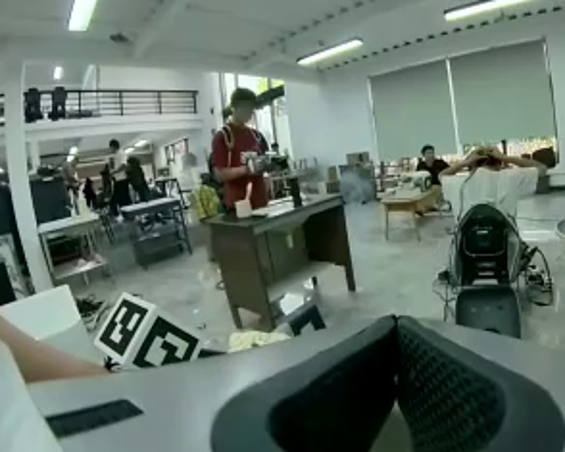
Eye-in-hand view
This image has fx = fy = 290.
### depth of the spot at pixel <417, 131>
430.7 cm

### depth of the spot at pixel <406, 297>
184.4 cm

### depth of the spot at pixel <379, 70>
439.6 cm

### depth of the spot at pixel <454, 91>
367.8 cm

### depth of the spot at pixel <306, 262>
231.8 cm

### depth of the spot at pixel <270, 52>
412.7 cm

